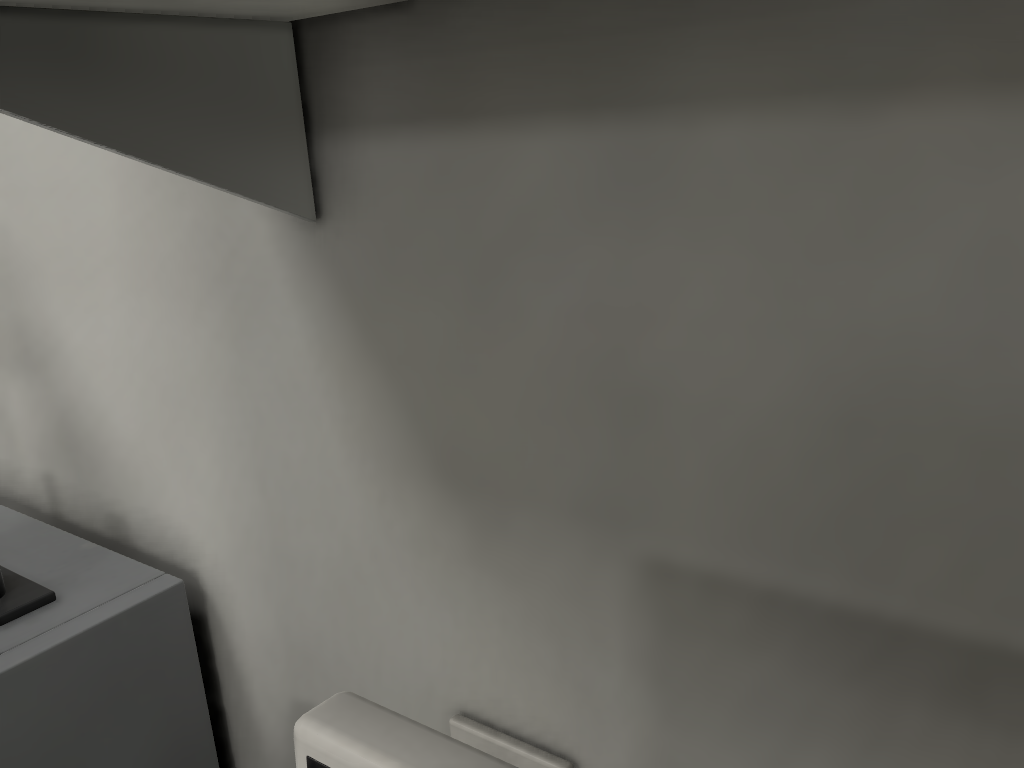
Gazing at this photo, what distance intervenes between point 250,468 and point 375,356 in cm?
15.7

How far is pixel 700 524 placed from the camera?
395 millimetres

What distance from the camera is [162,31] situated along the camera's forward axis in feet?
1.306

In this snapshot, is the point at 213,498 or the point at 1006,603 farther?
the point at 213,498

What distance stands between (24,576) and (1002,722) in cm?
64.8

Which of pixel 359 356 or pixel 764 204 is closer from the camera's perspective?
pixel 764 204

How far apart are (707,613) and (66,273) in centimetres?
52.7

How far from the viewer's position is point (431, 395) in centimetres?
47.2

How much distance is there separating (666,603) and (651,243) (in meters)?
0.169

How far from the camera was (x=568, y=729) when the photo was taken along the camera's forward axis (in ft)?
1.573

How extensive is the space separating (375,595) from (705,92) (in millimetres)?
355

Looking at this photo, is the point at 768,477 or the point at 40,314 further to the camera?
the point at 40,314

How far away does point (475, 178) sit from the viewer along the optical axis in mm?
417

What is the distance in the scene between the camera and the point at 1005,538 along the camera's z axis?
32.1 cm

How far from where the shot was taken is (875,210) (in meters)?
0.317

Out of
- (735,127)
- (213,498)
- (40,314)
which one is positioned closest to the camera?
(735,127)

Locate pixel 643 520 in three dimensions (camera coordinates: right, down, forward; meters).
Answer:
(0.061, 0.063, 0.413)

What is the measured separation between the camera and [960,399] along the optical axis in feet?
1.040

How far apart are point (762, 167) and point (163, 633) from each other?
53.2 cm

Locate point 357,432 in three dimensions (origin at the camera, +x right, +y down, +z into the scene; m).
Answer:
(-0.090, 0.028, 0.516)

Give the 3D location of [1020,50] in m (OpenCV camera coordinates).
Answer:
(0.159, -0.104, 0.279)

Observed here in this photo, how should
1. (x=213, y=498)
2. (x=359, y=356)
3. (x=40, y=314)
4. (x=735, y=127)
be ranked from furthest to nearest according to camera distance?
(x=40, y=314) > (x=213, y=498) > (x=359, y=356) > (x=735, y=127)

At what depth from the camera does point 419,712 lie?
553 mm
